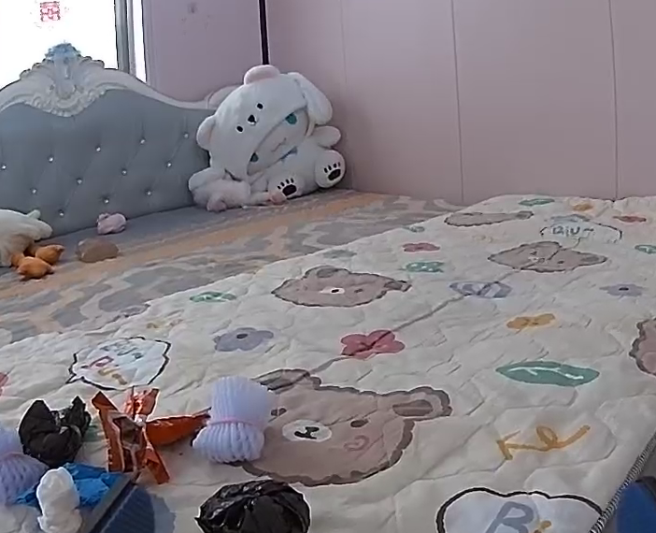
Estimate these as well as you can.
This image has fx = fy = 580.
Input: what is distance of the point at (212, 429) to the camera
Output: 46.4 cm
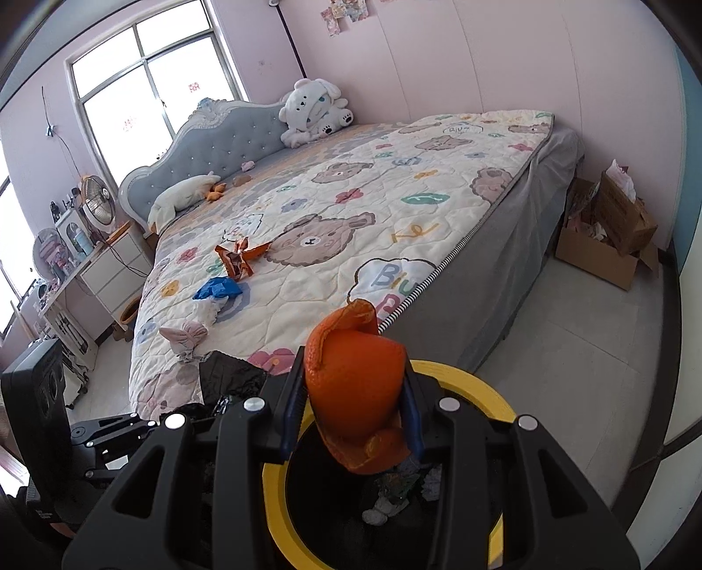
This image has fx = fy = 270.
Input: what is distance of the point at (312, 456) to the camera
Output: 28.6 cm
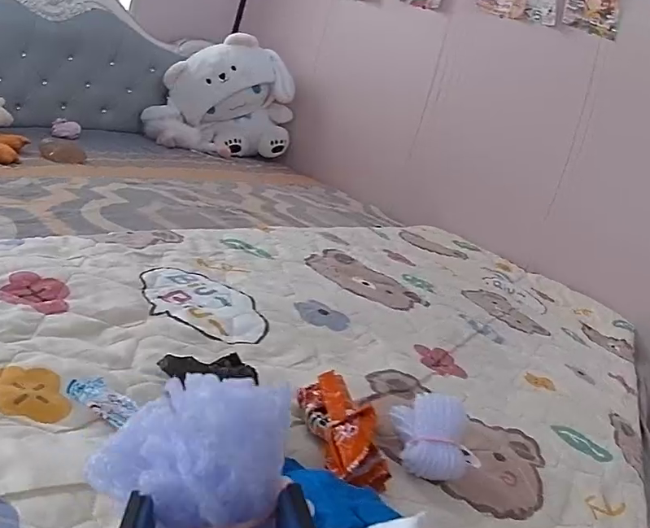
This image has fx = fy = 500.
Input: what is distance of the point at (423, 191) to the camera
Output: 199.4 cm
